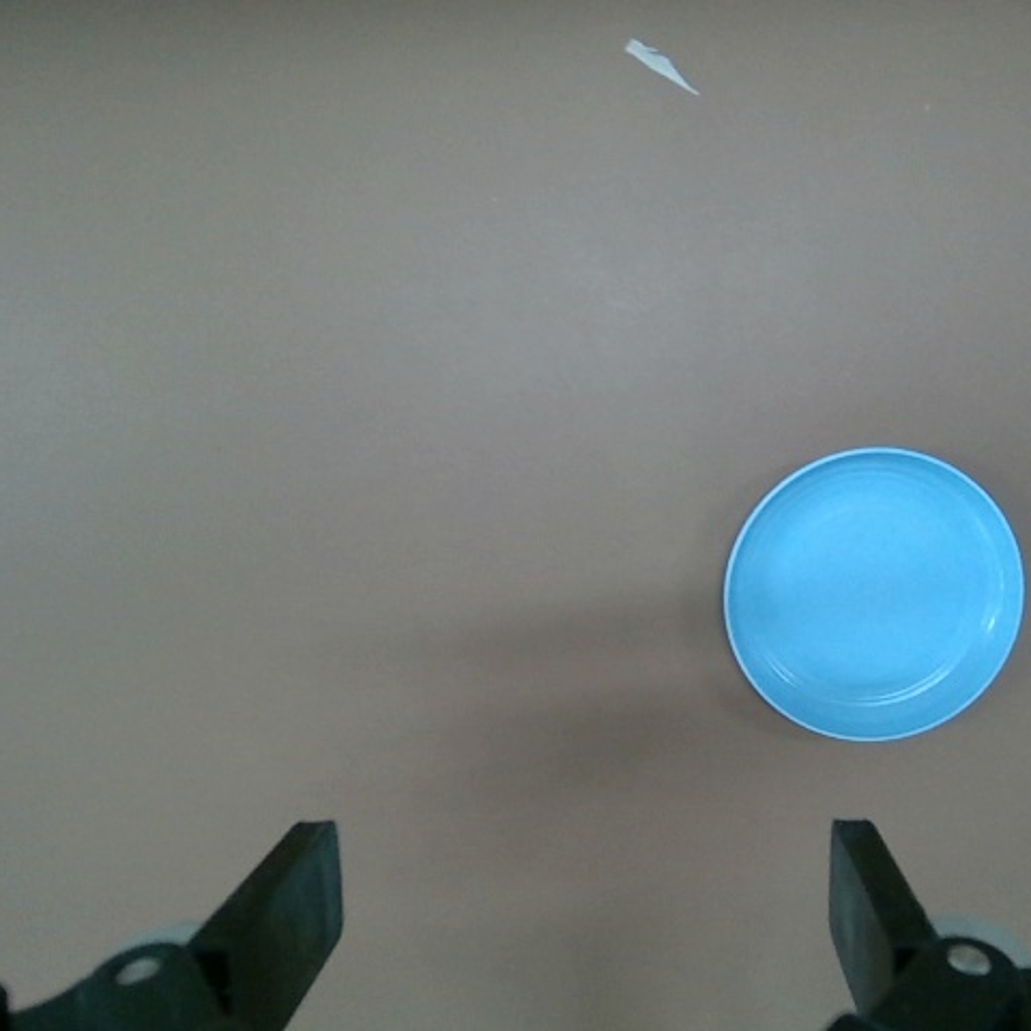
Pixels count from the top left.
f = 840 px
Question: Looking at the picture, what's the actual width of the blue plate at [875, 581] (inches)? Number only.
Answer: 7.7

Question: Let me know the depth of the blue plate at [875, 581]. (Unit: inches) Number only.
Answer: 22.2

